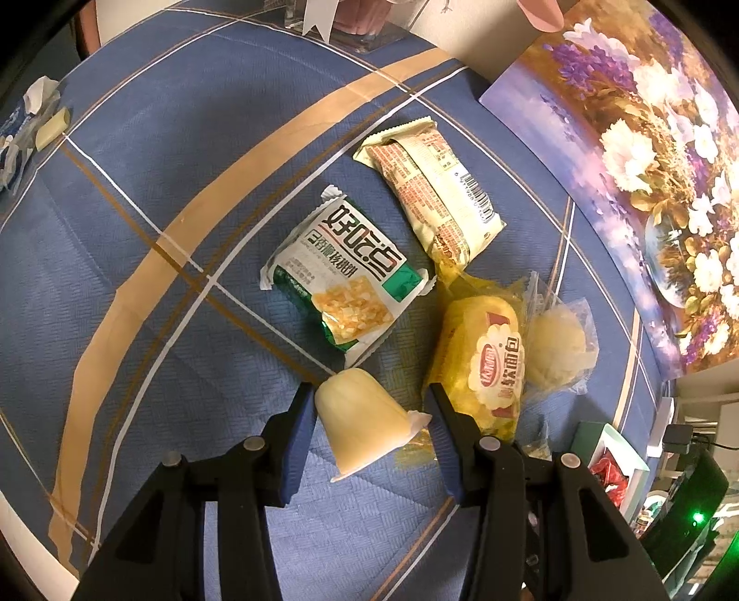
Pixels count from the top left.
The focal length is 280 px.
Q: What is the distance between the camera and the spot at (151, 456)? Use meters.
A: 0.106 meters
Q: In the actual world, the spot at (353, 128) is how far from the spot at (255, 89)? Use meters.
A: 0.087 meters
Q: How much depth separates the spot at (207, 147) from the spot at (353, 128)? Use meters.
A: 0.033 meters
